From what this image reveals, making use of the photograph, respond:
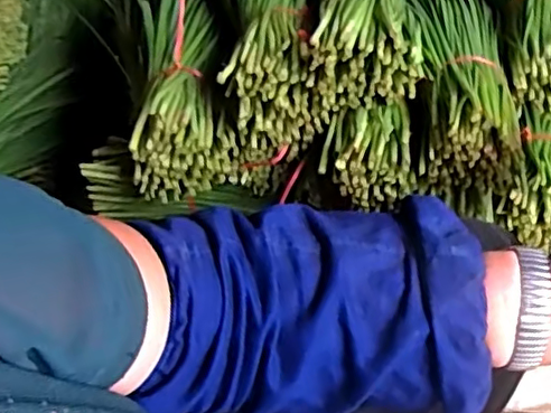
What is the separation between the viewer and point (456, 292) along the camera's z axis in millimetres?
355

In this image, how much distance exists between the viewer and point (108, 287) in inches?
12.03

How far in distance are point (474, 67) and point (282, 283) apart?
0.34 meters

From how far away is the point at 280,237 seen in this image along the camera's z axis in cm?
38.7

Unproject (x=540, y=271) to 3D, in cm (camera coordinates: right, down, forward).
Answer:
(15.9, 3.9, 37.0)

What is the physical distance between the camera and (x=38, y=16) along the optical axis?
114.9 cm

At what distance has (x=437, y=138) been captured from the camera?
22.81 inches

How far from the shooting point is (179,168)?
27.46 inches

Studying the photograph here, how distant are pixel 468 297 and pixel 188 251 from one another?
0.16 metres

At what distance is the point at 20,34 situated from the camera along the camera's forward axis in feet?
3.71

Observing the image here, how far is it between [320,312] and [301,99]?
1.044ft

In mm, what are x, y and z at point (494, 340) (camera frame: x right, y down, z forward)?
(129, 79, 365)

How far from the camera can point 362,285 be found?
14.70 inches

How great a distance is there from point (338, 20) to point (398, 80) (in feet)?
0.25

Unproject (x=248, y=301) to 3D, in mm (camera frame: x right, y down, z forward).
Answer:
(-13, 53, 366)

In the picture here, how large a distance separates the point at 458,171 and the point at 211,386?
334mm

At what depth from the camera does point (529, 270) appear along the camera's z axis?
37.1 cm
